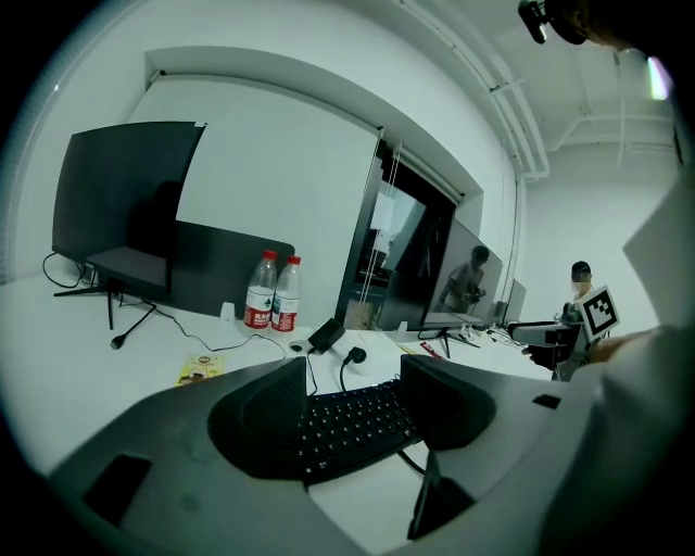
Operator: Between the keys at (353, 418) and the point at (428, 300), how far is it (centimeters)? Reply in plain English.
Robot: distance from the point at (428, 300) to the keys at (353, 418) is roughly 39.8 cm
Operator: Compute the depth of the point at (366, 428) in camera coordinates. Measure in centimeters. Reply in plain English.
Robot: From the viewpoint of this photo, the point at (366, 428) is 18.2 cm away.
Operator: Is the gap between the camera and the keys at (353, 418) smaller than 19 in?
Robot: Yes.
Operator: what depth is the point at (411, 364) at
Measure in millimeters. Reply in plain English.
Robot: The range from the camera to the point at (411, 364) is 79 mm.
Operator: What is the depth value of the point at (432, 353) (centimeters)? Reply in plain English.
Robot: The point at (432, 353) has a depth from the camera of 50.9 cm.
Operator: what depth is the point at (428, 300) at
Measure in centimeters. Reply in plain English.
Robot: The distance from the camera to the point at (428, 300) is 48.1 cm.
